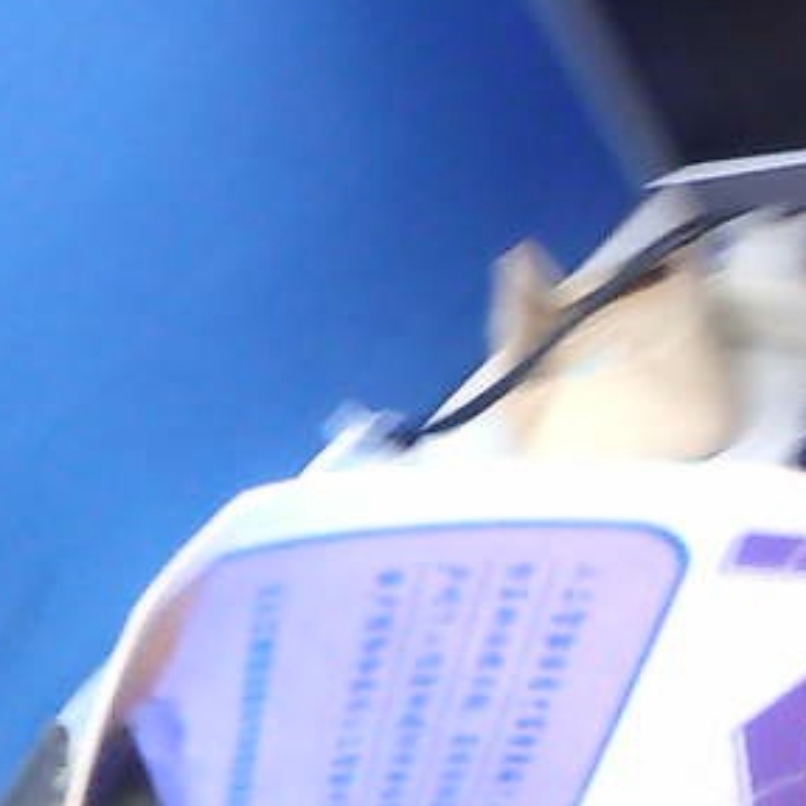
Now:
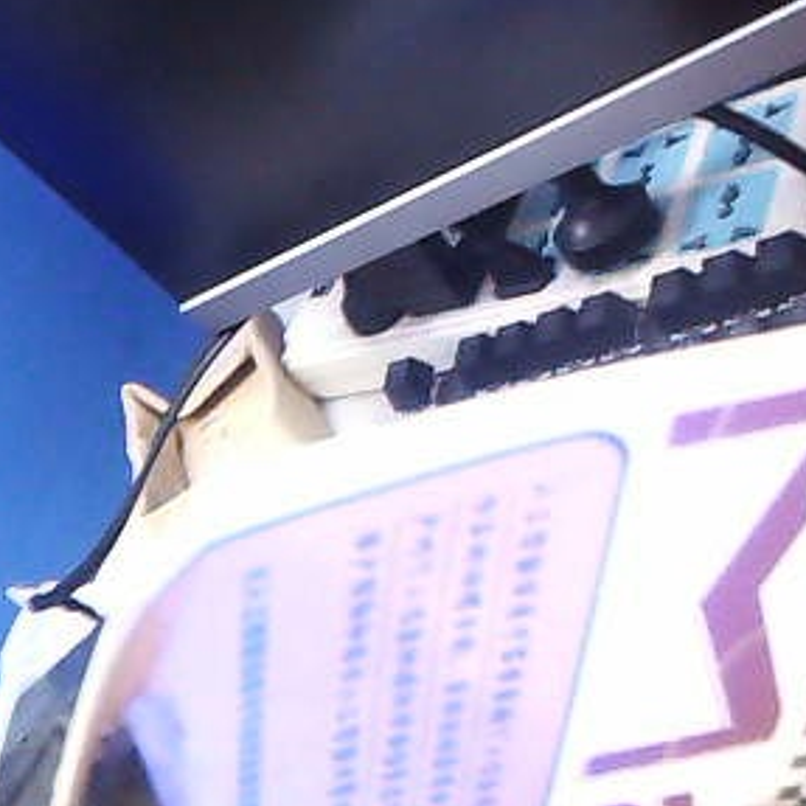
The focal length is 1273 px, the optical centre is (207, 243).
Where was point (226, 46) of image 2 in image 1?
out of view
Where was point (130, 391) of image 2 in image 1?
[517, 256]
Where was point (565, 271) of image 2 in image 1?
out of view
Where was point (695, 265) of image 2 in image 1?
out of view
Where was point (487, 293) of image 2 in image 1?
out of view
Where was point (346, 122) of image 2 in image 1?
out of view
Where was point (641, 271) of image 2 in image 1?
out of view
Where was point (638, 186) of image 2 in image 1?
out of view
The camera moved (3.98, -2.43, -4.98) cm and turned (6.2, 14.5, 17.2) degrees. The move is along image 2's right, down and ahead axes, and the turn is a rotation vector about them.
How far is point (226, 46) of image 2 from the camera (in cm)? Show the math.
Match in image 1: out of view, so can't triangulate
Estimated depth: about 36.4 cm
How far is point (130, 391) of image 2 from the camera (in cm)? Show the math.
Match in image 1: (517, 256)
Lens distortion: small
With the camera's turn undone = (517, 256) rotated by (-6.2, -14.5, -17.2) degrees = (205, 348)
Shift in x = 205 - 130 = 75 px
Pixels from centre = 205 - 207 = -2 px
Depth = (focal length * move right - pixels from centre * move ahead) / shift = (1273 * 3.98 - (-2) * (-4.98)) / 75 = (5066.54 - 9.96) / 75 = 5056.58 / 75 = 67.4 cm
